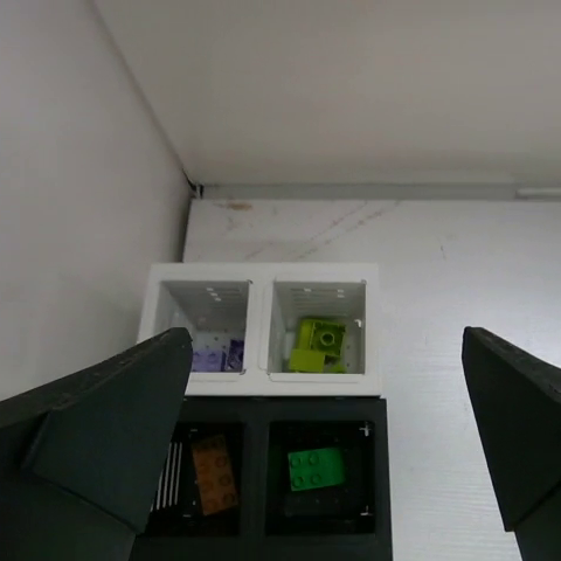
**I'm about to grab the sorted green lego near (312, 468). How wide is it?**
31 mm

**Need the sorted green lego near (312, 468)'s length.**
Probably 46 mm.

